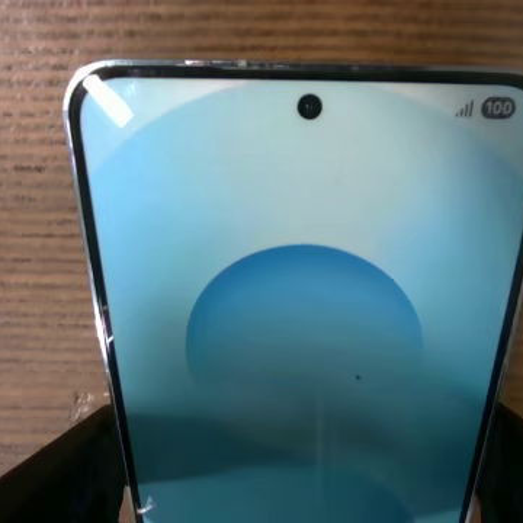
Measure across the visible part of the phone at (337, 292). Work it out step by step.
Real size: about 7.2 cm
Edges: (93, 290), (520, 295)
Size in pixels = sqrt((520 - 93)^2 + (295 - 290)^2) = 427 px
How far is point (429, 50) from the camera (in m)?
0.072
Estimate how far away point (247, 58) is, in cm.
7.3
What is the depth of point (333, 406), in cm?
8.6
